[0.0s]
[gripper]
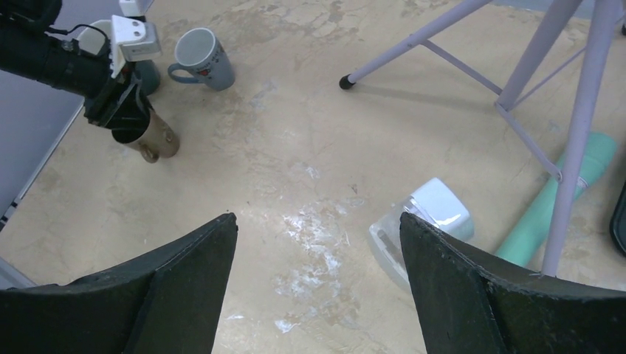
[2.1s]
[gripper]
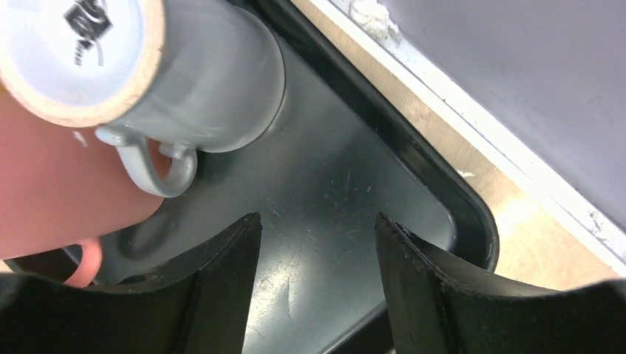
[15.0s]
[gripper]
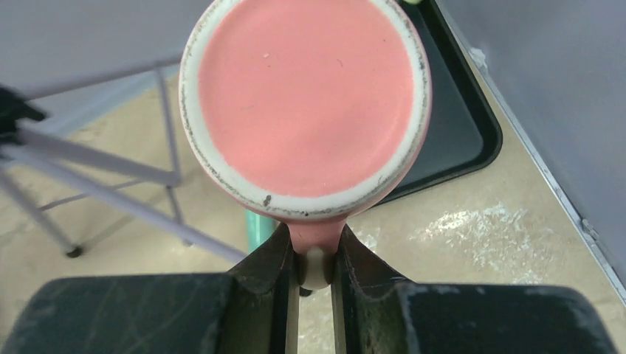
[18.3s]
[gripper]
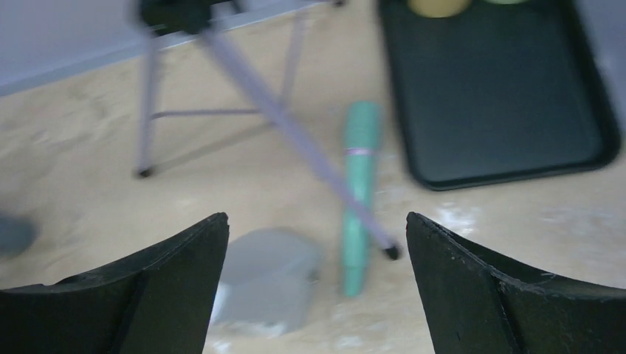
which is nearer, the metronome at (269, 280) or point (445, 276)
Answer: point (445, 276)
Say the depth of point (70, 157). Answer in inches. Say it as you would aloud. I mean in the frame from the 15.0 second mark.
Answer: eleven inches
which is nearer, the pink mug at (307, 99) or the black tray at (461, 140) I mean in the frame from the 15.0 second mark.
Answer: the pink mug
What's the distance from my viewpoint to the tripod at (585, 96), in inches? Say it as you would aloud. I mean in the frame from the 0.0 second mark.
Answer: ten inches
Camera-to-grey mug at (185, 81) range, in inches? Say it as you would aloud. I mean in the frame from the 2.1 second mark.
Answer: five inches
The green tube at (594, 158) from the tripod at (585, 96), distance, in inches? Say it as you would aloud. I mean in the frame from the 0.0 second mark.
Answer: six inches
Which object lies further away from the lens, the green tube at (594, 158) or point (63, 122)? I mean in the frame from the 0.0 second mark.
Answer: point (63, 122)
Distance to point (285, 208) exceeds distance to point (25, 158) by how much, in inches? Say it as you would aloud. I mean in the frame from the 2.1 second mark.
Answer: three inches
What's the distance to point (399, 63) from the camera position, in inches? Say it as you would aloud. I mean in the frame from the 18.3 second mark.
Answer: seventeen inches
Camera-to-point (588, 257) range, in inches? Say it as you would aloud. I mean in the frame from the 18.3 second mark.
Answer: fourteen inches
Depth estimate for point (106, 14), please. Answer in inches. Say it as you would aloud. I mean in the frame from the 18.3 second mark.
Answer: nineteen inches
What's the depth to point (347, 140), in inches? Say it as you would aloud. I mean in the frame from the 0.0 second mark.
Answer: nineteen inches
